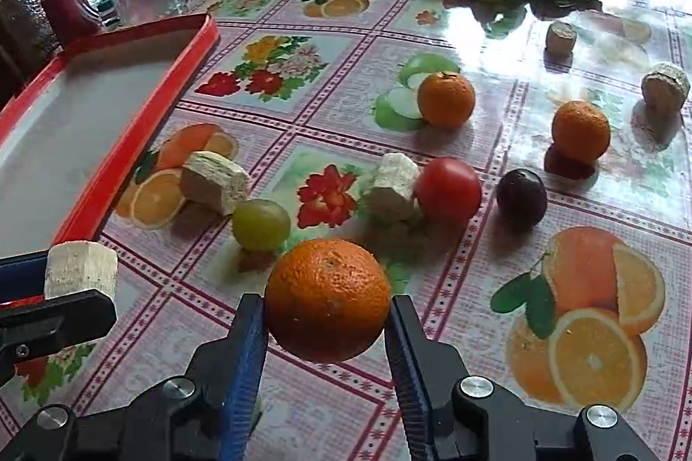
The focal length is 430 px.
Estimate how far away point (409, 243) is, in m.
0.199
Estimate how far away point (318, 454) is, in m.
0.142
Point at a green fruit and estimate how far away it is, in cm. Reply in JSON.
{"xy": [259, 223], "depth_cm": 19.9}
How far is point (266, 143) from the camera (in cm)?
26.5
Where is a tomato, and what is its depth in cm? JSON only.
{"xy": [450, 192], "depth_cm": 18.6}
